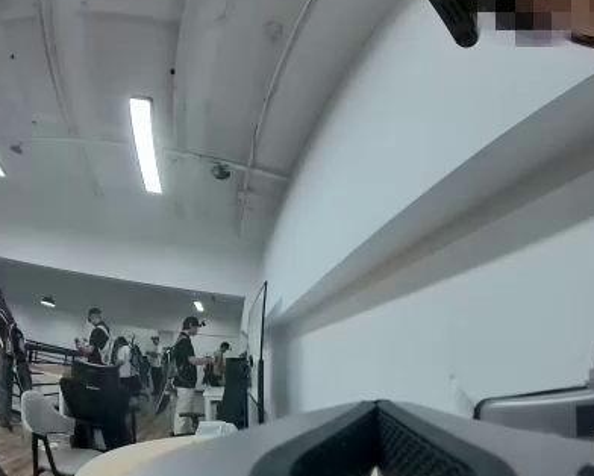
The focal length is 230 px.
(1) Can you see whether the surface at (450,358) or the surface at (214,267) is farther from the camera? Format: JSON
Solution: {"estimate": "surface at (214,267)"}
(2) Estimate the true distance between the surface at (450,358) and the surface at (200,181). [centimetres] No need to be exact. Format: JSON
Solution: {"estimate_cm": 333}
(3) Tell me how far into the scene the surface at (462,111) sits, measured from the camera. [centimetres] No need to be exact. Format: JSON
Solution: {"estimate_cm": 43}
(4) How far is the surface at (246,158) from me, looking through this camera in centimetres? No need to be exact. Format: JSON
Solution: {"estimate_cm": 278}
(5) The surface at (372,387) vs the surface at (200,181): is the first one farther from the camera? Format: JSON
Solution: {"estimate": false}
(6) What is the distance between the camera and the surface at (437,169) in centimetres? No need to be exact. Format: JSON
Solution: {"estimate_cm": 47}
